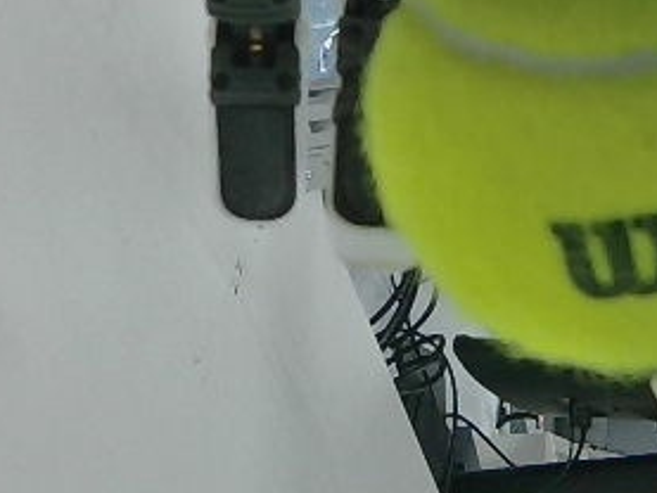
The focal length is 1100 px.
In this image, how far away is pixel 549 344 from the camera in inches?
5.32

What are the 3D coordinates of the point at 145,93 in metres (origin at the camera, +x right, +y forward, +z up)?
(-0.086, 0.519, 0.072)

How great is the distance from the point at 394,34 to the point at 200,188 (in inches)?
17.61

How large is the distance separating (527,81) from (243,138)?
9.8 cm

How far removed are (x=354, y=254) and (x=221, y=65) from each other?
2.75 inches

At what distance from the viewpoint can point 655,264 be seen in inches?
4.42

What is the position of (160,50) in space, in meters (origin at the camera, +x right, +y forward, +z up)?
(-0.082, 0.535, 0.096)

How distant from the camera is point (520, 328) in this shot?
0.14 m

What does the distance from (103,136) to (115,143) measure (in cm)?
1.1

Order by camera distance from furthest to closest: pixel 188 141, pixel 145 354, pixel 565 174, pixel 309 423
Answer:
pixel 309 423, pixel 188 141, pixel 145 354, pixel 565 174

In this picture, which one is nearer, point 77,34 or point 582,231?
point 582,231

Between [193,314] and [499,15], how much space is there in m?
0.45

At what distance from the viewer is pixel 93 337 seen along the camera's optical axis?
1.521 feet

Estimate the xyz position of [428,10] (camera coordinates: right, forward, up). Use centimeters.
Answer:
(1.1, 11.8, 2.6)

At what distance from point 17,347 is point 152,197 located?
122mm

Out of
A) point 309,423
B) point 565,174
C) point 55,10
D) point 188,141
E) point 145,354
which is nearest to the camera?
point 565,174

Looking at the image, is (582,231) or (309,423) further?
(309,423)

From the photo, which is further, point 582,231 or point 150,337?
point 150,337

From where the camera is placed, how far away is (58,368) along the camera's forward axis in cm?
43.9

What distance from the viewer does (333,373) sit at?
2.378ft

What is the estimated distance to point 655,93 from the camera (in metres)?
0.11

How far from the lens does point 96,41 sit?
0.48 metres

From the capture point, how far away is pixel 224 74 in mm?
185
